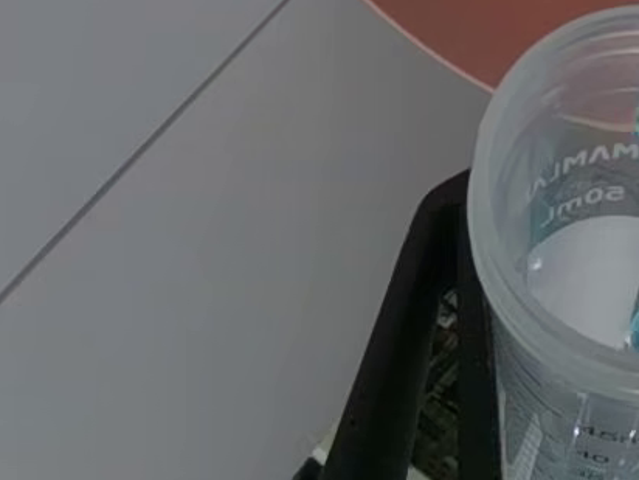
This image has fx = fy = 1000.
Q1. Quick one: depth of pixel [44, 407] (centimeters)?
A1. ~46.7 cm

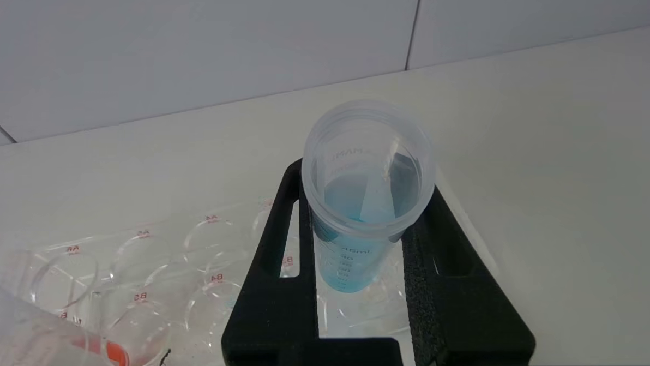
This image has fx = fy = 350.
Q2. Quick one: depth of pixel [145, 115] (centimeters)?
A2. ~35.2 cm

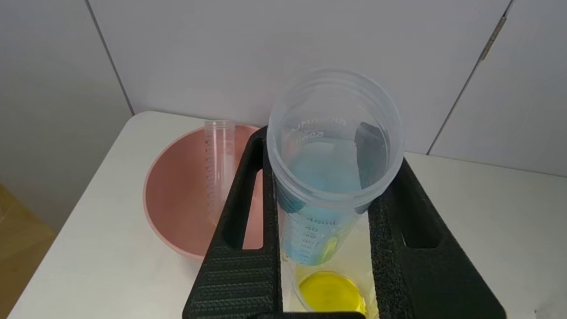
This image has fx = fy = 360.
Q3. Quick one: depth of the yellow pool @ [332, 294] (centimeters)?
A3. ~35.8 cm

